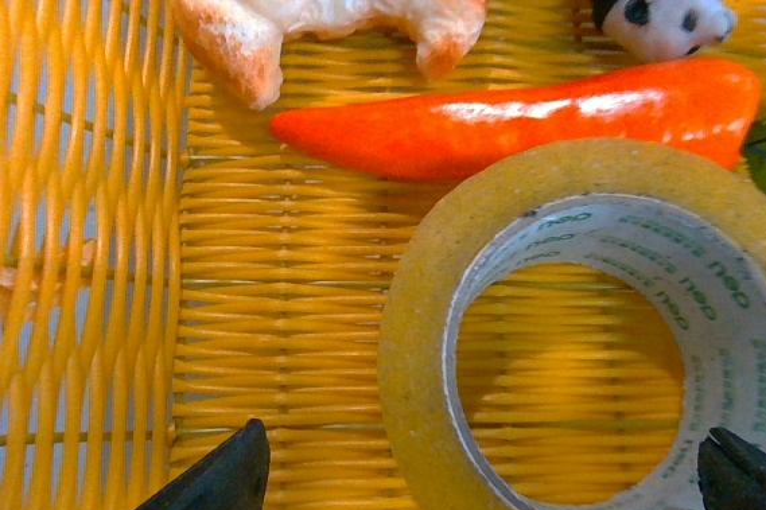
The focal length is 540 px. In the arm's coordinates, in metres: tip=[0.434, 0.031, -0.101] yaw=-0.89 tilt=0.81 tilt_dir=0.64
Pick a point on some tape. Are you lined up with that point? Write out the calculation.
Tape: at (743, 289)
Spot straight below the gripper: (468, 447)
Offset right in the image ≈ 0.066 m
Offset up in the image ≈ 0.038 m
Image right, in the arm's axes = (cos(yaw), sin(yaw)) = (cos(-0.89), sin(-0.89)) = (0.629, -0.777)
Image up, in the arm's axes = (-sin(yaw), cos(yaw)) = (0.777, 0.629)
Move = offset right · image right + offset up · image up = 0.066 · (0.629, -0.777) + 0.038 · (0.777, 0.629) = (0.071, -0.027) m
New position = tip + move = (0.434, 0.031) + (0.071, -0.027) = (0.505, 0.004) m
Distance to move = √(0.071² + (-0.027)²) = 0.076 m
Lined up (within 0.02 m)? 0.076 ≥ 0.02, so no
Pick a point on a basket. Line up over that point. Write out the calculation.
Basket: at (195, 275)
Spot straight below the gripper: (468, 447)
Offset right in the image ≈ -0.079 m
Offset up in the image ≈ 0.054 m
Image right, in the arm's axes = (cos(yaw), sin(yaw)) = (cos(-0.89), sin(-0.89)) = (0.629, -0.777)
Image up, in the arm's axes = (-sin(yaw), cos(yaw)) = (0.777, 0.629)
Move = offset right · image right + offset up · image up = -0.079 · (0.629, -0.777) + 0.054 · (0.777, 0.629) = (-0.008, 0.095) m
New position = tip + move = (0.434, 0.031) + (-0.008, 0.095) = (0.426, 0.126) m
Distance to move = √((-0.008)² + 0.095²) = 0.095 m
Lined up already (within 0.02 m)? 0.095 ≥ 0.02, so no
